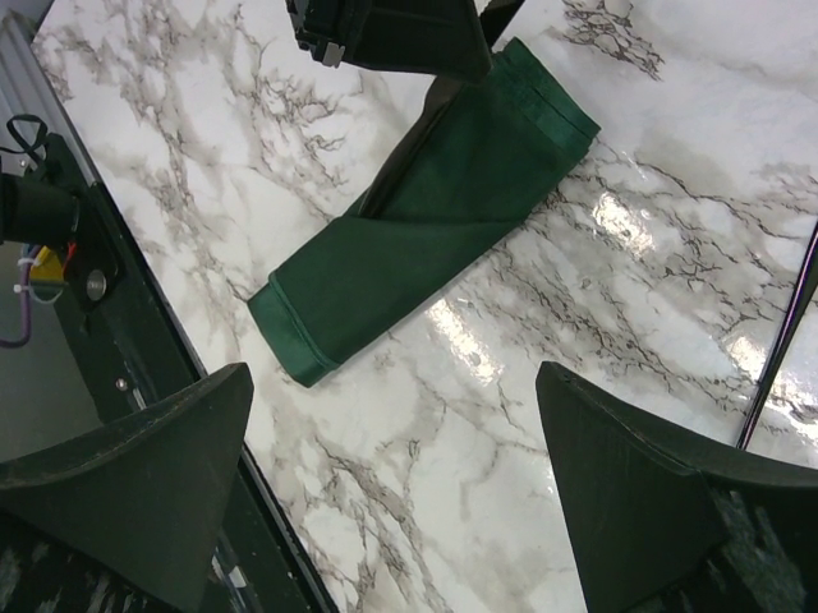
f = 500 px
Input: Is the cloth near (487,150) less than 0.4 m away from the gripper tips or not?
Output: Yep.
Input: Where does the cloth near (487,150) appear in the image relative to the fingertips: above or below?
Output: Above.
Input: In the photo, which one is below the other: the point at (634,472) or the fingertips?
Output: The point at (634,472).
